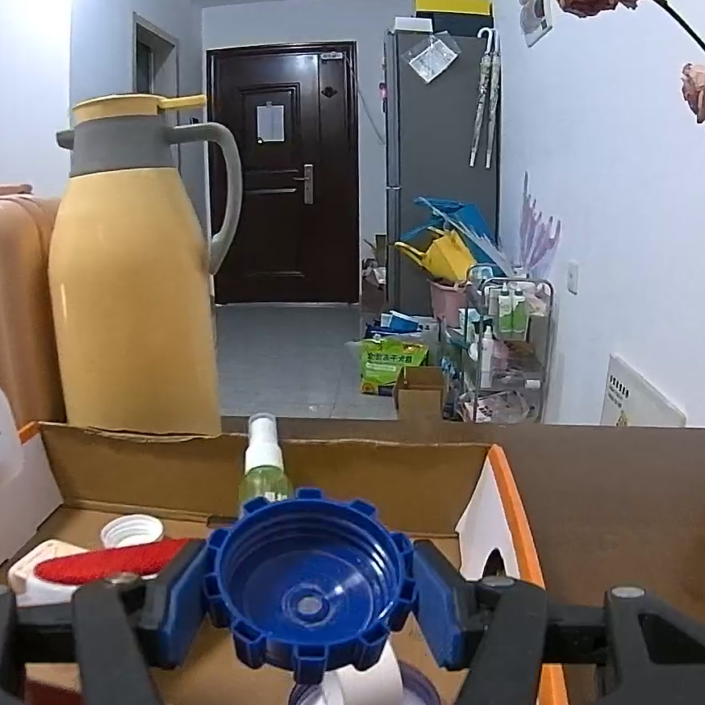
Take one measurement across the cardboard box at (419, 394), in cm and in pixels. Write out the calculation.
Real span: about 17.8 cm
Edges: (394, 394), (444, 394)
Apparent span = 444 - 394 = 50 px
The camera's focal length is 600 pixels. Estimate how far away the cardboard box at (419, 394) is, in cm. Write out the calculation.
Depth = focal length * real span / apparent span = 600 * 17.8 / 50 = 213.6 cm
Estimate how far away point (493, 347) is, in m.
1.968
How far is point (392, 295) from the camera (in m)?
3.086
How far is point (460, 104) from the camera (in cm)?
260.0
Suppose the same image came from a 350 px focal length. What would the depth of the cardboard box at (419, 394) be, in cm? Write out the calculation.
Depth = focal length * real span / apparent span = 350 * 17.8 / 50 = 124.6 cm
